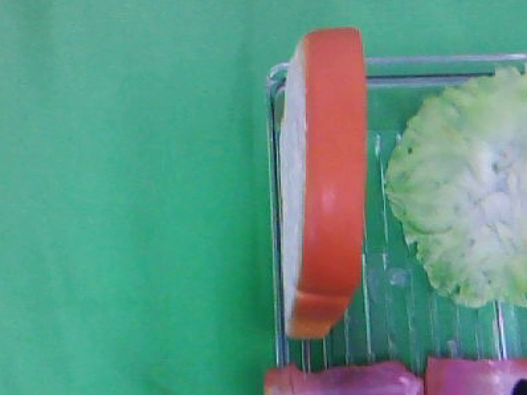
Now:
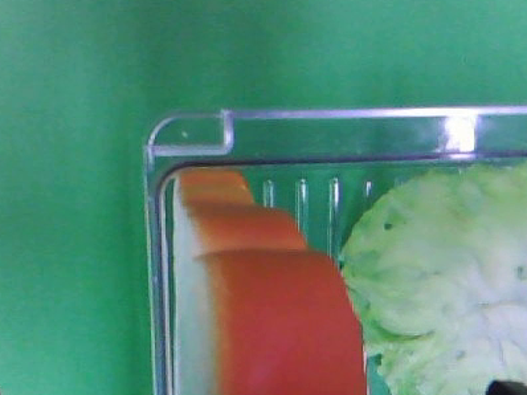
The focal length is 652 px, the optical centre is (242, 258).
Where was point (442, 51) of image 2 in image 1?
[437, 67]
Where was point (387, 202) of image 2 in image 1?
[408, 135]
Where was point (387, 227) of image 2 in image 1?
[409, 151]
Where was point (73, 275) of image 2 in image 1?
[218, 194]
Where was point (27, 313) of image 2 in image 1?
[190, 216]
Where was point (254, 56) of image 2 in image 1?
hidden
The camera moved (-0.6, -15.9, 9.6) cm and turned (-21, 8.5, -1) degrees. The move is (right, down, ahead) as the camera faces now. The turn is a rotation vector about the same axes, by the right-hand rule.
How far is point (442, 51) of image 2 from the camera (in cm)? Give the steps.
In image 1: (437, 67)
Lens distortion: small
Corrected for the turn = (437, 67) rotated by (21, -8.5, 1) degrees = (368, -222)
Parallax in y = -222 - 51 = -273 px
Pixels from centre = -222 - 258 = -480 px
Depth = (focal length × move down - pixels from centre × move ahead) / parallax = (652 × (-15.9) - (-480) × 9.6) / (-273) = (-10366.8 - (-4608)) / (-273) = -5758.8 / (-273) = 21.1 cm
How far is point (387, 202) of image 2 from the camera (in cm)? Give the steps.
In image 1: (408, 135)
Lens distortion: small
Corrected for the turn = (408, 135) rotated by (21, -8.5, 1) degrees = (329, -134)
Parallax in y = -134 - 202 = -336 px
Pixels from centre = -134 - 258 = -392 px
Depth = (focal length × move down - pixels from centre × move ahead) / parallax = (652 × (-15.9) - (-392) × 9.6) / (-336) = (-10366.8 - (-3763.2)) / (-336) = -6603.6 / (-336) = 19.7 cm
